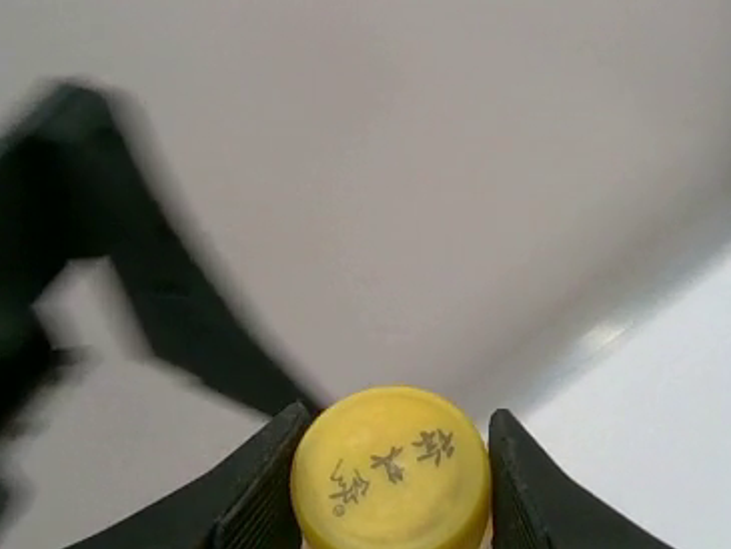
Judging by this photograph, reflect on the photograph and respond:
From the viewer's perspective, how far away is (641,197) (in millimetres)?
747

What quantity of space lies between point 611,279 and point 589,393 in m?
0.17

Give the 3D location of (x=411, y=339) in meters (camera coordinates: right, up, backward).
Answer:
(0.044, -0.061, -0.727)

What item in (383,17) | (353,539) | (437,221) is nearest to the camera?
(353,539)

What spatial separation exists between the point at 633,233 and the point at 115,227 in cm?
63.6

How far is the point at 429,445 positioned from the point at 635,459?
0.51m

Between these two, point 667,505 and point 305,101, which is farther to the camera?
point 305,101

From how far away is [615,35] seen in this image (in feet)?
2.21

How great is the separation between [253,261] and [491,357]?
0.26 meters

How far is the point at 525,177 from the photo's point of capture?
699 mm

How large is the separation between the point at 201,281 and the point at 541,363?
554mm

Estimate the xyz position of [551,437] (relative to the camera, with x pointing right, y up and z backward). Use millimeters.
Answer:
(156, -136, -638)

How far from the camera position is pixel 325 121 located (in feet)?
2.06

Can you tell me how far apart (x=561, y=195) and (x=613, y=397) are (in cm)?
19.7

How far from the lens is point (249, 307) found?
666 millimetres

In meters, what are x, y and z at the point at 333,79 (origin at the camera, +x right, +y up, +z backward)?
(-0.023, 0.148, -0.616)

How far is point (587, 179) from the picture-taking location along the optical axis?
28.35 inches

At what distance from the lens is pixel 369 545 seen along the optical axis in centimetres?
11.2

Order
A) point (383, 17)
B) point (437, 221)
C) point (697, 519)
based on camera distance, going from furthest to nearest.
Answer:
point (437, 221) > point (383, 17) > point (697, 519)

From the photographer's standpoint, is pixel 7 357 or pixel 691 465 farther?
pixel 691 465

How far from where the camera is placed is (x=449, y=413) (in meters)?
0.12

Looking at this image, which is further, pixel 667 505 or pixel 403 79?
pixel 403 79

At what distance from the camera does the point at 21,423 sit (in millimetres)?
234
